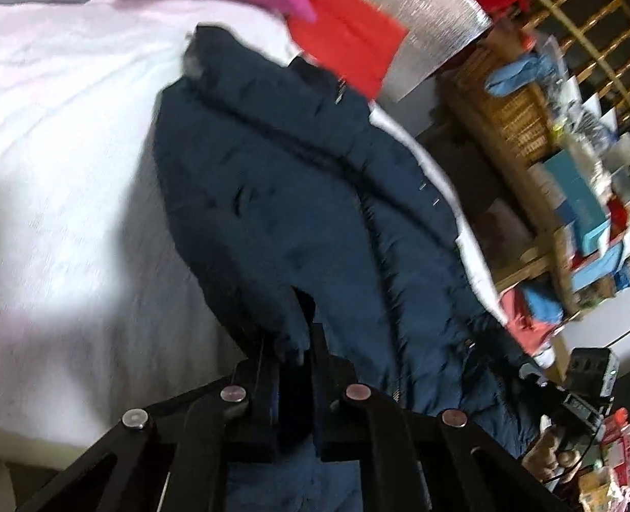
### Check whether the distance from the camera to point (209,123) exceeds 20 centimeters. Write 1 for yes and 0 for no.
1

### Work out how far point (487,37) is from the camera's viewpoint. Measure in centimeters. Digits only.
78.1

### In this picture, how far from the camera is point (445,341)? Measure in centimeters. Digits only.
33.7

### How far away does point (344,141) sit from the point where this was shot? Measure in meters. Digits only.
0.356

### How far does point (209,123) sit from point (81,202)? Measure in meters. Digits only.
0.141

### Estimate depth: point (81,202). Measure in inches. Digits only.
6.2

